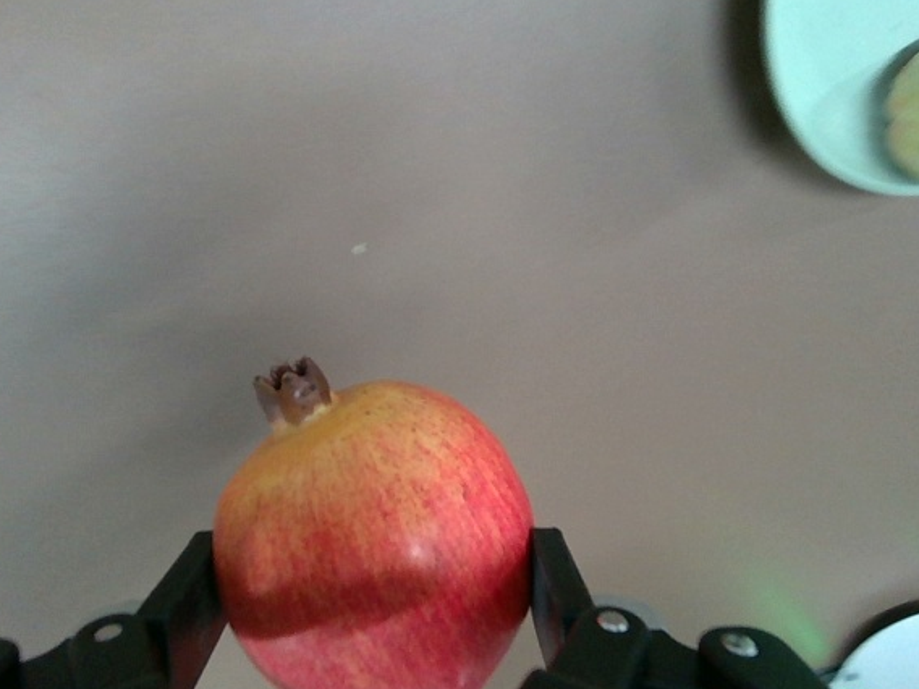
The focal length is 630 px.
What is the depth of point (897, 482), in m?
0.461
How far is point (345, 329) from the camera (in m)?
0.365
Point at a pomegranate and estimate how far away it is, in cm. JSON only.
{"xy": [374, 521], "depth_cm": 12.2}
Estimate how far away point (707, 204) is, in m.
0.353
